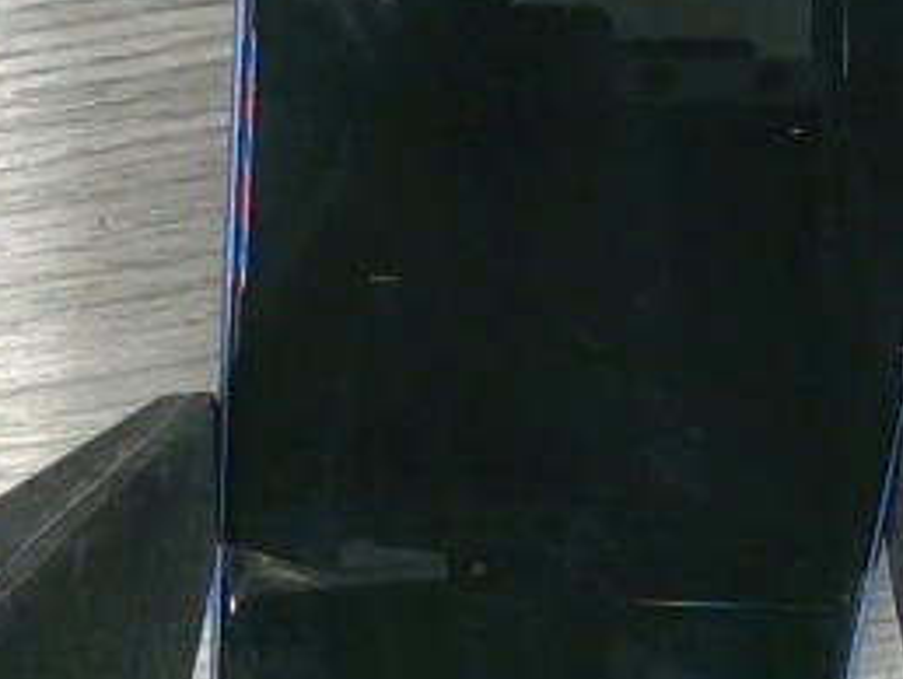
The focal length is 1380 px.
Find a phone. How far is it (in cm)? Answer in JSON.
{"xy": [607, 120], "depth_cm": 13.4}
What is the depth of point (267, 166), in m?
0.136
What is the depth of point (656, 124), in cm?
13.4
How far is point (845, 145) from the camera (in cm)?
13.3
